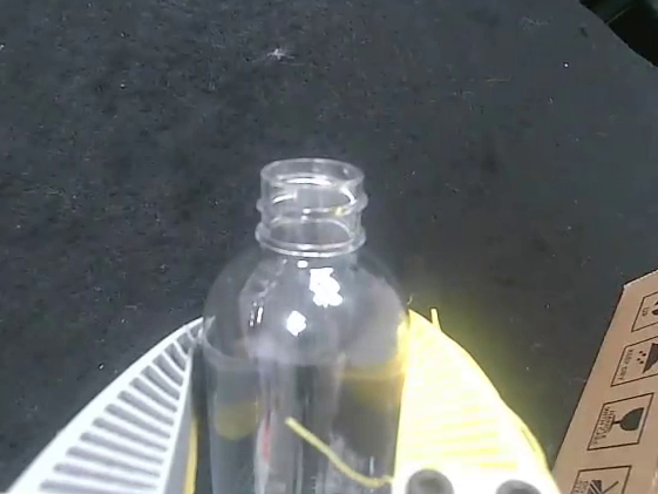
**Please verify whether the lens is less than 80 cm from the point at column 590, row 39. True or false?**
true

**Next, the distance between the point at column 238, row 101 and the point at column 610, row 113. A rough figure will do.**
~23 cm

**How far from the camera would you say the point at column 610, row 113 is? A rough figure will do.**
~33 cm

